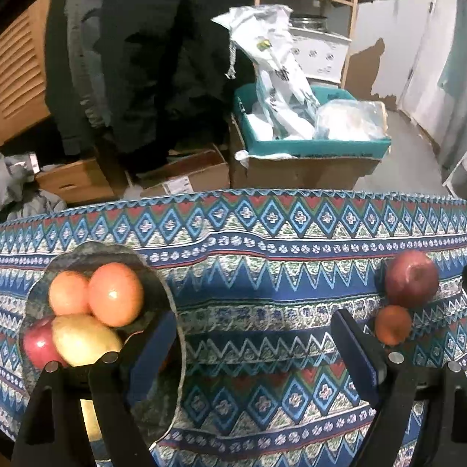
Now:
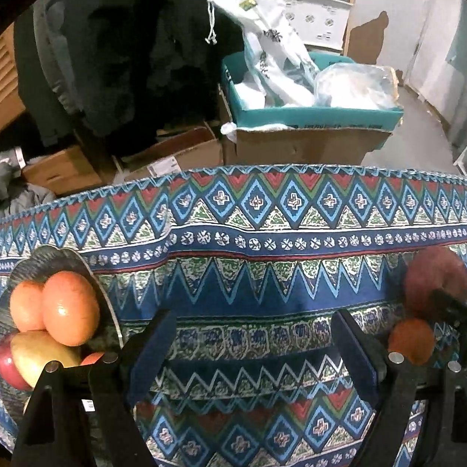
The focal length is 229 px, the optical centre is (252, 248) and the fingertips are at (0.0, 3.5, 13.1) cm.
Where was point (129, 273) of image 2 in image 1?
[168, 269]
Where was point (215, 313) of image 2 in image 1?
[245, 295]
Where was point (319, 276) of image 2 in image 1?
[319, 273]
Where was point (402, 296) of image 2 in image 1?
[384, 291]
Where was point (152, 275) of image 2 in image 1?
[191, 270]
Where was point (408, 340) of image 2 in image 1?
[391, 323]
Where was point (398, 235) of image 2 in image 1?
[381, 244]
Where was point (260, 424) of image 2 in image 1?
[279, 385]
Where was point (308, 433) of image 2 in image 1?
[315, 396]
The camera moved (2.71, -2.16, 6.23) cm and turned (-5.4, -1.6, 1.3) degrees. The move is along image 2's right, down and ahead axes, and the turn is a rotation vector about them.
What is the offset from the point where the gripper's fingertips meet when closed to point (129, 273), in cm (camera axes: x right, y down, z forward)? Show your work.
Match in image 1: (168, 269)
Lens distortion: too large to triangulate
Estimated depth: about 19.2 cm
Right of the camera: about -11.6 cm
Down from the camera: about 2.4 cm
Offset = (right, down, depth) - fingertips = (-11.6, 2.4, 19.2) - (0.0, 3.5, 13.1) = (-11.6, -1.1, 6.1) cm
Is that point where the fingertips would close? no
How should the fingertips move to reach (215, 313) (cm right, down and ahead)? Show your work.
Match in image 1: (245, 295)
Lens distortion: small
Corrected for the turn = (245, 295) rotated by (5.4, 1.6, -1.3) degrees = (252, 273)
Parallax in y = 273 - 313 = -40 px
Pixels from centre = 273 - 248 = 25 px
Depth = (focal length * move down - pixels from centre * move ahead) / parallax = (229 * (-2.16) - 25 * 6.23) / (-40) = (-494.64 - 155.75) / (-40) = -650.39 / (-40) = 16.3 cm
Right of the camera: about -2.7 cm
Down from the camera: about 4.8 cm
Offset = (right, down, depth) - fingertips = (-2.7, 4.8, 16.3) - (0.0, 3.5, 13.1) = (-2.7, 1.3, 3.2) cm
Is that point where the fingertips would close? no
